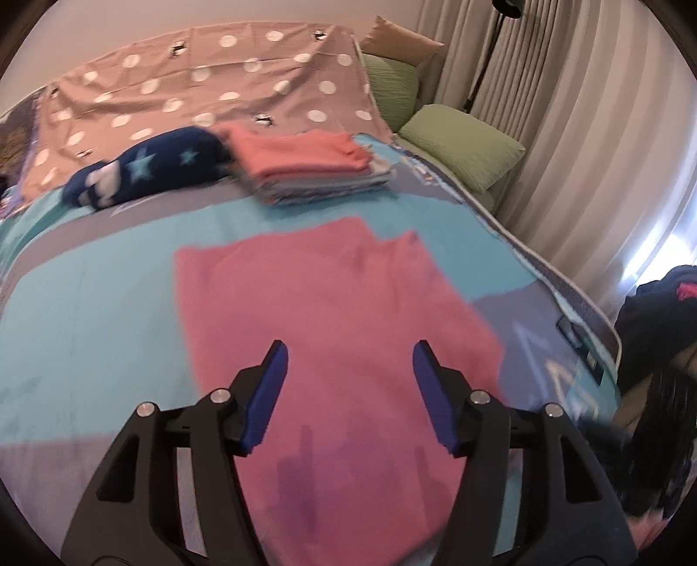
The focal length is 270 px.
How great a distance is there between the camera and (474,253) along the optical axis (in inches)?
15.51

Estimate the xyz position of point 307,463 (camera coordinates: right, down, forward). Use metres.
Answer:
(-0.026, 0.118, 0.137)

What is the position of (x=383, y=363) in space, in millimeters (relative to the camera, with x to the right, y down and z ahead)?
(26, 67, 195)

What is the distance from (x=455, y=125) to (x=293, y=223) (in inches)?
38.72

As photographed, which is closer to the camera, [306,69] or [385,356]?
[385,356]

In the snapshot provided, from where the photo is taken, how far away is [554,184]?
2.714 ft

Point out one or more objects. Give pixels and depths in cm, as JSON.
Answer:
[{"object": "polka-dot sheet", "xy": [196, 87], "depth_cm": 65.5}, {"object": "pink garment", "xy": [330, 314], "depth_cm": 22.0}, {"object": "navy star-patterned garment", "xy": [144, 170], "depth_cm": 30.4}]

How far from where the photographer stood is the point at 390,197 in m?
0.42

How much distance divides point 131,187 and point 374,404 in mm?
458

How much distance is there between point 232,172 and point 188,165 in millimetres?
76

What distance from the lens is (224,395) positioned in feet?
0.23

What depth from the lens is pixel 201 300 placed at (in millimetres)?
204

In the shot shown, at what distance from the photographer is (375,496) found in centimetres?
12.7

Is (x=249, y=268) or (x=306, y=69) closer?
(x=249, y=268)

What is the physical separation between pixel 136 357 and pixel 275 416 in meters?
0.13

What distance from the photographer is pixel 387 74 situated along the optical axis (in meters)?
0.99

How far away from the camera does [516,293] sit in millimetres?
368

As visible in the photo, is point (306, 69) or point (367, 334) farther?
point (306, 69)
